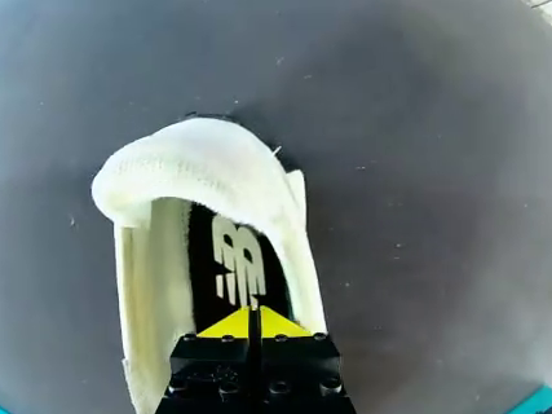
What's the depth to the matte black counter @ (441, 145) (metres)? 0.184 m
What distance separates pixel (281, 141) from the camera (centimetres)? 17.5 cm
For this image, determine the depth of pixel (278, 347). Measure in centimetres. 8.0 cm
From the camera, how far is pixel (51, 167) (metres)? 0.162 m
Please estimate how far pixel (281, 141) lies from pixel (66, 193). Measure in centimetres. 16.6 cm
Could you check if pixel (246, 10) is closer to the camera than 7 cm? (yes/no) no
